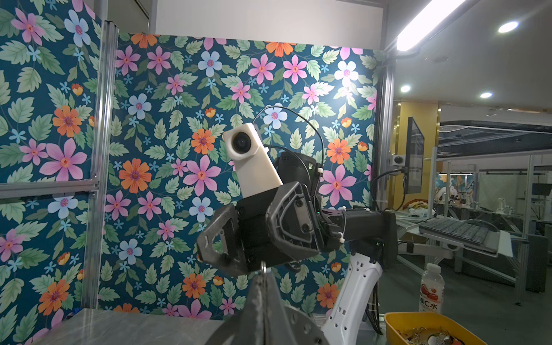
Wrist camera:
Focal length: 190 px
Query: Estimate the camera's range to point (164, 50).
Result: Looks like 0.719 m.
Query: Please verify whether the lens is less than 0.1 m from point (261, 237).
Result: no
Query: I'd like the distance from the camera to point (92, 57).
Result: I'd estimate 0.662 m.
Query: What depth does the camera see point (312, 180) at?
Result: Roughly 0.298 m from the viewpoint.
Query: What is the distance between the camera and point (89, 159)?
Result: About 0.680 m.
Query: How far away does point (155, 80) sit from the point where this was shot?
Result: I'd say 0.720 m.
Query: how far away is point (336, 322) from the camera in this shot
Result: I'd estimate 0.417 m.
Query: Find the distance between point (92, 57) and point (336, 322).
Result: Somewhere around 1.038 m.
